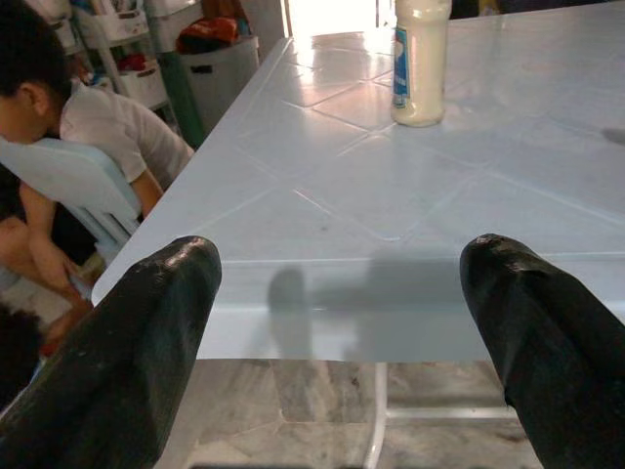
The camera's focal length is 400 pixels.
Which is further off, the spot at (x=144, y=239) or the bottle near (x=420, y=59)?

the bottle near (x=420, y=59)

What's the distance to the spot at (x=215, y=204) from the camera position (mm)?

about 280 millimetres

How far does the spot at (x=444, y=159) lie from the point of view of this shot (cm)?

about 30.4 centimetres

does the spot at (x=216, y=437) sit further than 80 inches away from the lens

nope

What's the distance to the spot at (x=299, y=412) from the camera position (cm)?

about 88.6 centimetres

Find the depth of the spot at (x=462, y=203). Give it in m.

about 0.254 metres

